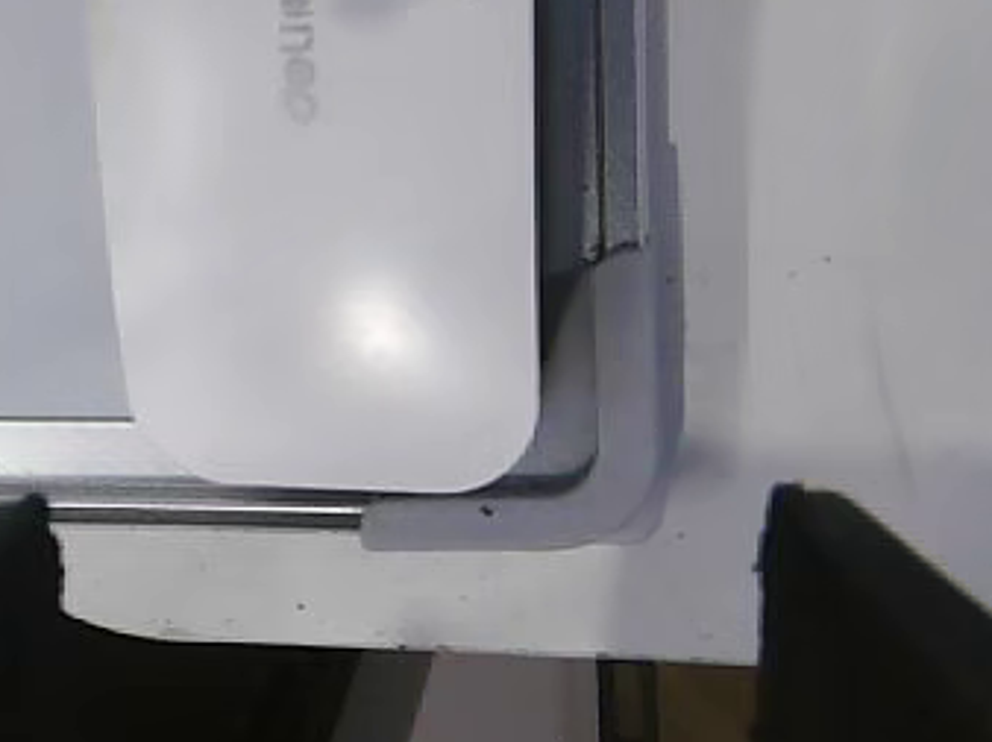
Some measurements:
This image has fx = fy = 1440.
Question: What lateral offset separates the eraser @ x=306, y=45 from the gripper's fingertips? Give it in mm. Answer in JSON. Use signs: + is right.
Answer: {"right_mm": -11}

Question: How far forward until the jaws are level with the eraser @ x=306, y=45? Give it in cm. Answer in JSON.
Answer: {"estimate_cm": 8.5}

